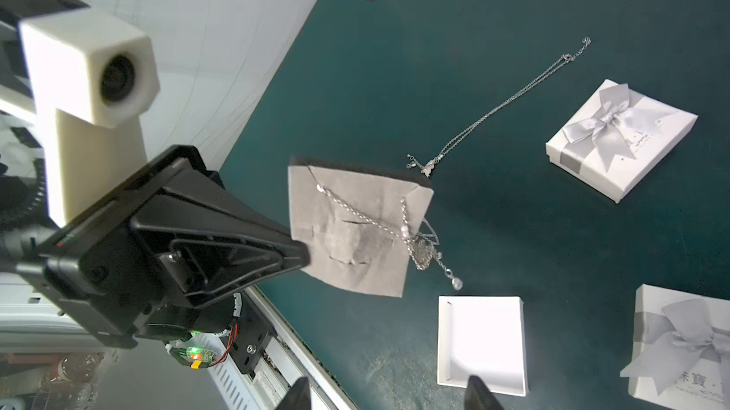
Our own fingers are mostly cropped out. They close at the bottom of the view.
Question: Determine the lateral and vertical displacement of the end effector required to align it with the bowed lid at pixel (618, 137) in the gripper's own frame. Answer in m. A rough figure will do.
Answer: right: 0.20 m, up: 0.04 m

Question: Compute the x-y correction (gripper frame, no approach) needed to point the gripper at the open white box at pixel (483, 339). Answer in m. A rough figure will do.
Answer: right: 0.09 m, down: 0.12 m

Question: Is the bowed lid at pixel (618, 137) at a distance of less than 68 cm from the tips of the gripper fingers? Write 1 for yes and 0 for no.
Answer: 1

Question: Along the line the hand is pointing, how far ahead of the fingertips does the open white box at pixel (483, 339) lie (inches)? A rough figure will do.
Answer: 6 in

